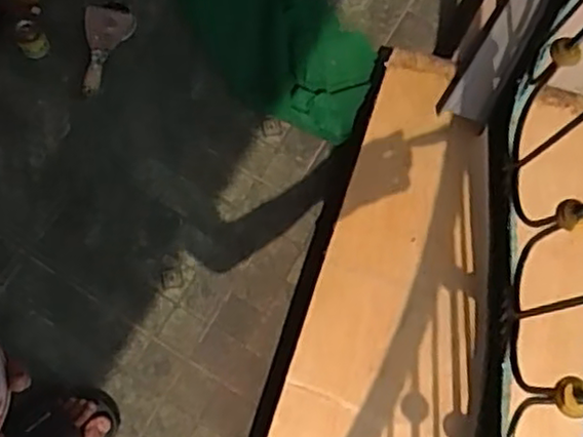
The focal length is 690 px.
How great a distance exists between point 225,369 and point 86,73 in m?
0.61

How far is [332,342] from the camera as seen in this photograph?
1.03 metres

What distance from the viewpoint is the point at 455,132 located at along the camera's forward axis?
1.14 m

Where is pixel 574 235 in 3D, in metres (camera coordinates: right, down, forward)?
(0.431, 0.023, 1.088)

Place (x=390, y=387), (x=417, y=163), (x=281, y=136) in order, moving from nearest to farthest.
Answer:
(x=390, y=387)
(x=417, y=163)
(x=281, y=136)

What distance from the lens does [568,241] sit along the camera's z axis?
1.09 m

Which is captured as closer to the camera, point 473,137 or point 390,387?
point 390,387

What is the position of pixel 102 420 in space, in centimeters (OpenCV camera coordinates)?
(-30.3, 31.9, 111.2)

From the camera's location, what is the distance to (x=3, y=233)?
121.4 centimetres

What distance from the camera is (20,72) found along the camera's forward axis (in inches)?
49.05

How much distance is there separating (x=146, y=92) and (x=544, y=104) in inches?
28.57

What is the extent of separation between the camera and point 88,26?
1.29m

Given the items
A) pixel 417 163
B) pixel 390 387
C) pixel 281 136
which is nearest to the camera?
pixel 390 387

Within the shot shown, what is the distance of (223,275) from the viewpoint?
120.6 cm

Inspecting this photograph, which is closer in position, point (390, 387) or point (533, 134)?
point (390, 387)

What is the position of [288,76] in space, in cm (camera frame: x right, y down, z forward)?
(-0.5, -27.1, 128.8)

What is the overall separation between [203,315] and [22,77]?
0.56 metres

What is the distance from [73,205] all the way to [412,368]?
64.7 centimetres

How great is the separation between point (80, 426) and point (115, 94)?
1.964 ft

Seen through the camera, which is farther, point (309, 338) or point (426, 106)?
point (426, 106)

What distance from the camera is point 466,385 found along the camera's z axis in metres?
1.02

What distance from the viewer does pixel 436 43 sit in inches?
54.11

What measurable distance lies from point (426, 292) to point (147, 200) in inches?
20.24
